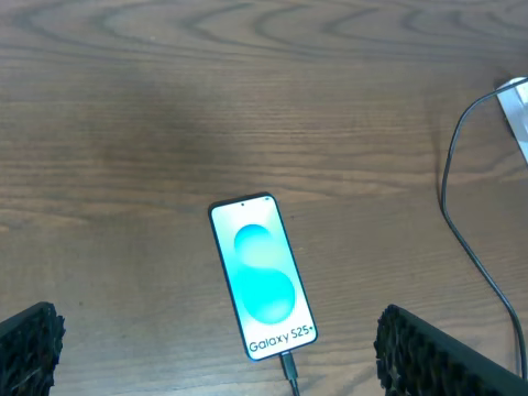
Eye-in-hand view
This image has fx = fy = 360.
Would the hand remain short of the phone following a 10 cm forward move along its axis?
Yes.

Is the phone located on the left relative to the gripper in this image?
No.

